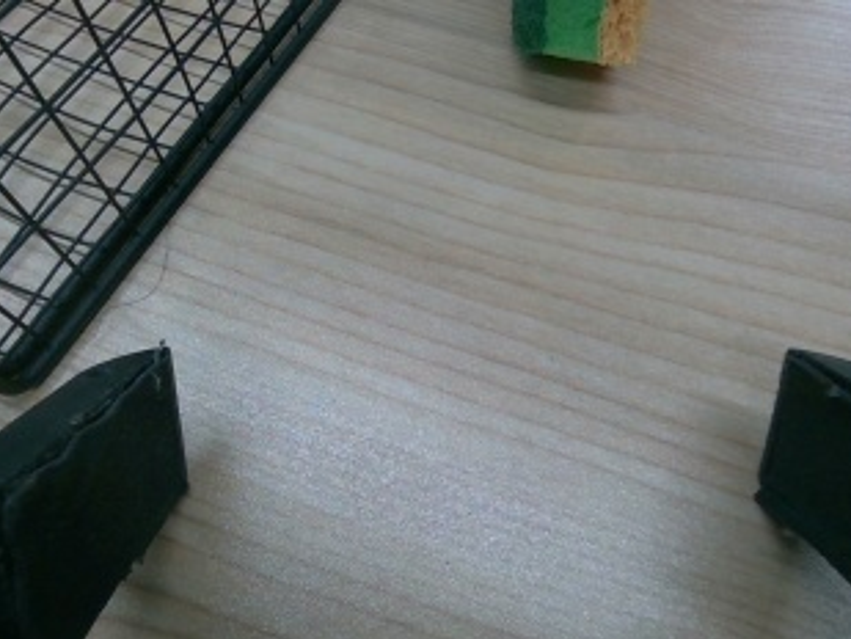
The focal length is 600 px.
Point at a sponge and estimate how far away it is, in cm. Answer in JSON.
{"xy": [579, 31], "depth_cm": 11.9}
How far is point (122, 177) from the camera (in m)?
0.12
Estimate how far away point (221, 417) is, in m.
0.10
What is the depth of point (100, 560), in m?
0.06
